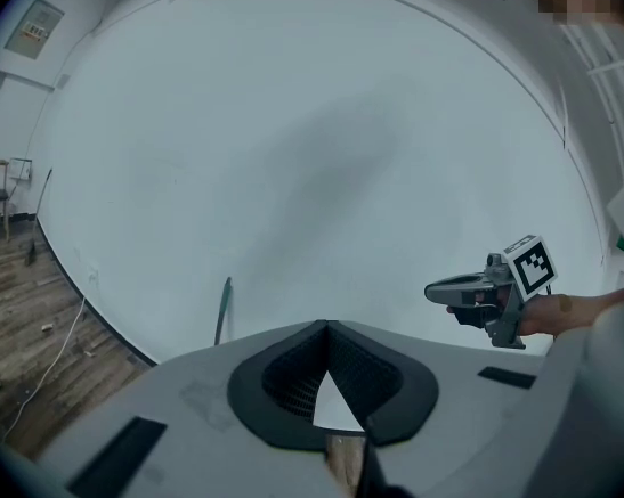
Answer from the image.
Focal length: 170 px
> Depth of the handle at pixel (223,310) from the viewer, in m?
about 0.513 meters
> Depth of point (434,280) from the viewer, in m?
about 0.499 meters
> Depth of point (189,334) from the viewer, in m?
about 0.580 meters
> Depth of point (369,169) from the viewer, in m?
about 0.438 meters
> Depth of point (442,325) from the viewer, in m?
about 0.535 meters
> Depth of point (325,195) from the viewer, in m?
about 0.458 meters
